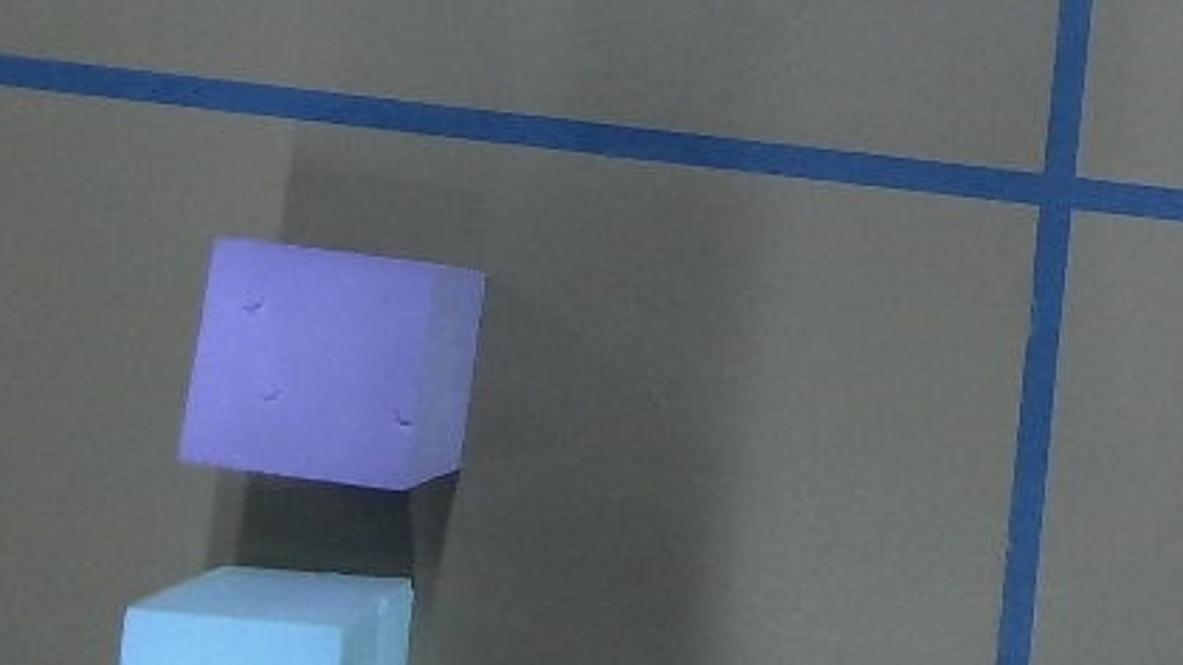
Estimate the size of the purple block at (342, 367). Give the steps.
Actual span ≈ 7.5 cm
Edge pixels: (199, 348), (467, 384)
Span in pixels = √((467 − 199)² + (384 − 348)²) = 270 px
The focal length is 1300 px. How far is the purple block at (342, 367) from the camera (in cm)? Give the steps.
Depth = focal length × actual span ÷ span in pixels = 1300 × 7.5 ÷ 270 = 36.1 cm
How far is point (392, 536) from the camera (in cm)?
40.2
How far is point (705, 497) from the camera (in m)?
0.401
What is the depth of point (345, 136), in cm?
41.5
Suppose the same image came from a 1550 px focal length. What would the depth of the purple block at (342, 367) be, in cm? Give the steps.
Depth = focal length × actual span ÷ span in pixels = 1550 × 7.5 ÷ 270 = 43.1 cm
